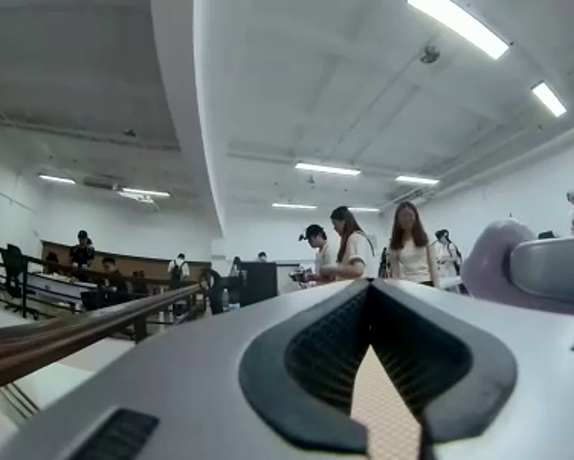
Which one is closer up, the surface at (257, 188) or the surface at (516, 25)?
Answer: The surface at (516, 25).
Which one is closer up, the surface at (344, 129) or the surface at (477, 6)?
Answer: The surface at (477, 6).
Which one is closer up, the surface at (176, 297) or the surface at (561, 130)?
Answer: The surface at (176, 297).
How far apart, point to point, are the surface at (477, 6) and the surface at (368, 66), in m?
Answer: Approx. 1.57 m.
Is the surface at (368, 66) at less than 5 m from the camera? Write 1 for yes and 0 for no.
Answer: 1
